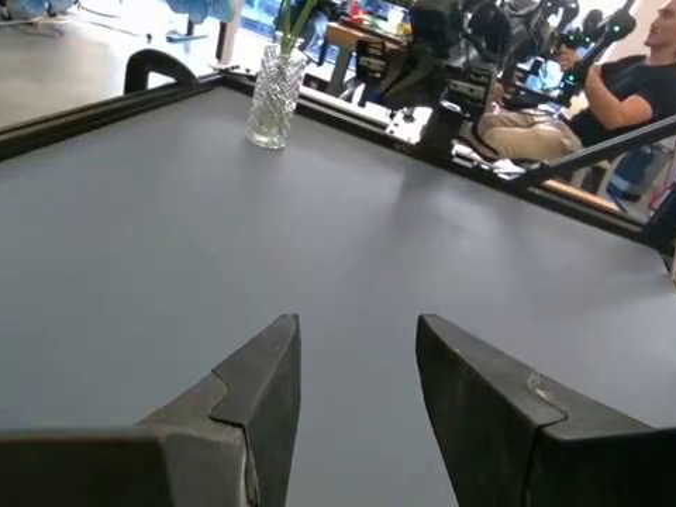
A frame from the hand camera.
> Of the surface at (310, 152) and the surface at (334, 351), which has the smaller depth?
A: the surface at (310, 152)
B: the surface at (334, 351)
B
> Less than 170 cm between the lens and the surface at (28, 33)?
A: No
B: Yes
A
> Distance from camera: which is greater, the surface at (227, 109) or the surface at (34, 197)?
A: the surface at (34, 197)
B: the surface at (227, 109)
B
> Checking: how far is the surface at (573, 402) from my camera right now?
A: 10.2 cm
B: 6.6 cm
B
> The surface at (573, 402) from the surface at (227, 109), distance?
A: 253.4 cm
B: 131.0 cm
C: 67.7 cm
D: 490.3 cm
C
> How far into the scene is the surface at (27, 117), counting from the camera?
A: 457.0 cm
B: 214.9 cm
B
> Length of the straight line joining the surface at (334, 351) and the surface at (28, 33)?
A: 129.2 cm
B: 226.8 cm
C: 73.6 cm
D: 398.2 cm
D
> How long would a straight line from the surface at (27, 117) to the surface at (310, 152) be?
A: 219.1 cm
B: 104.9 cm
A
